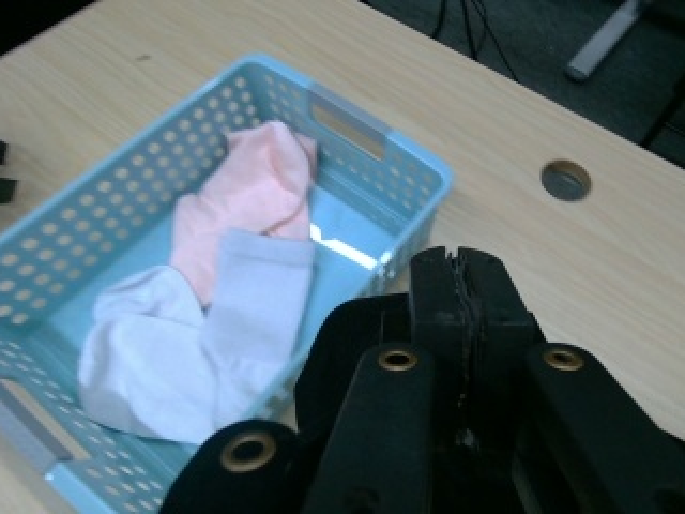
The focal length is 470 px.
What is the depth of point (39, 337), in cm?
35.0
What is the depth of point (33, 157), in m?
0.427
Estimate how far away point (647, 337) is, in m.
0.375
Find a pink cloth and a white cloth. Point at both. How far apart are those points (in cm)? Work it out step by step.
Pink cloth: at (251, 198), depth ≈ 40.4 cm
White cloth: at (178, 367), depth ≈ 33.3 cm
Difference in the image plane ≈ 13.4 cm
Depth difference = 40.4 - 33.3 = 7.1 cm
Straight-line distance = sqrt(difference in the image plane^2 + depth difference^2) = sqrt(13.4^2 + 7.1^2) = 15.2 cm
